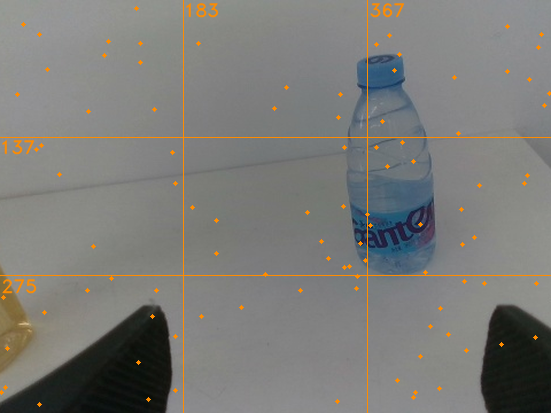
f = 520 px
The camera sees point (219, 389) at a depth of 13 inches.
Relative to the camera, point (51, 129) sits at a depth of 25 inches.
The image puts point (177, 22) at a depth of 22 inches.
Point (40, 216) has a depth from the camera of 24 inches.
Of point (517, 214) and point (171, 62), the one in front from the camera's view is point (517, 214).
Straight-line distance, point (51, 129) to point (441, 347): 21 inches.
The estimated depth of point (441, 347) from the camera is 13 inches.
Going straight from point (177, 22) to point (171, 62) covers 2 inches.
